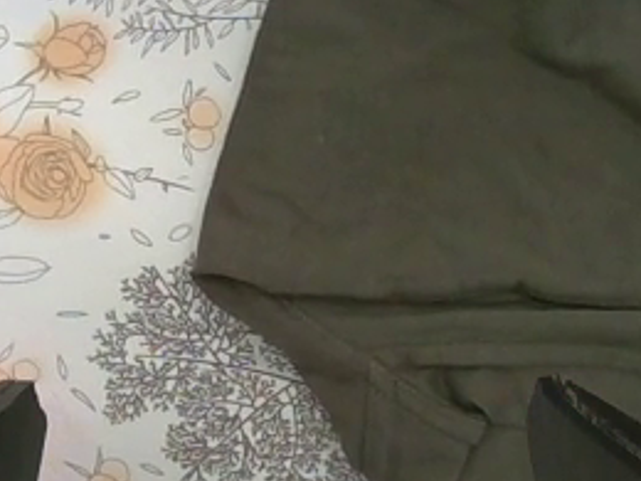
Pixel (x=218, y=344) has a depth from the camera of 11.9 in.
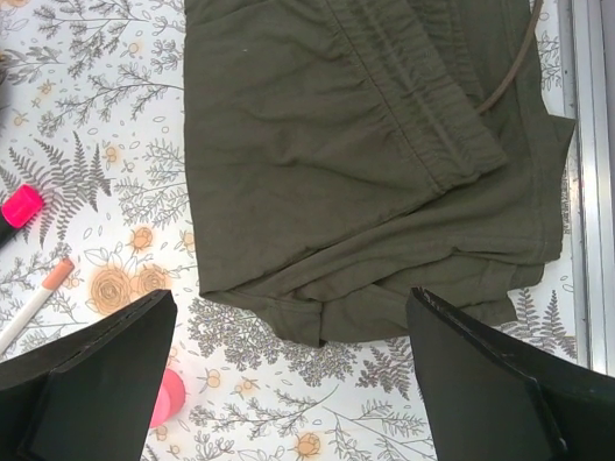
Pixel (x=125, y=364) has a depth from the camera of 4.1 in.
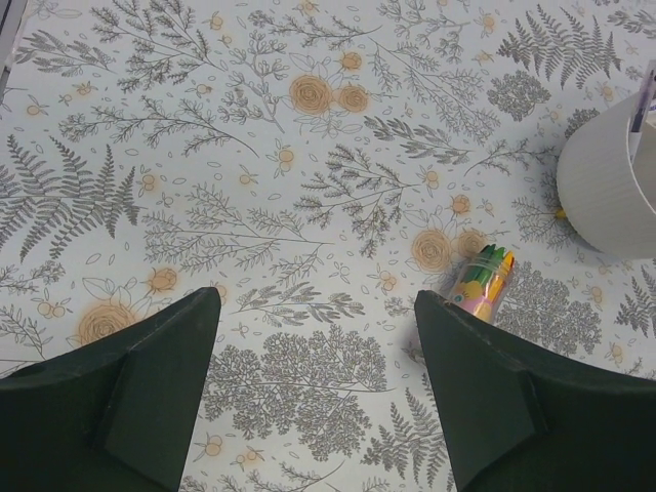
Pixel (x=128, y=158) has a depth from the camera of 13.0 in.
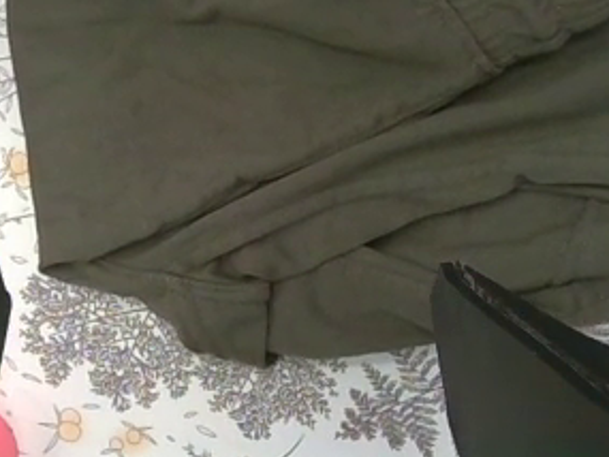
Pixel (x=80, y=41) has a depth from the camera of 13.3 in.
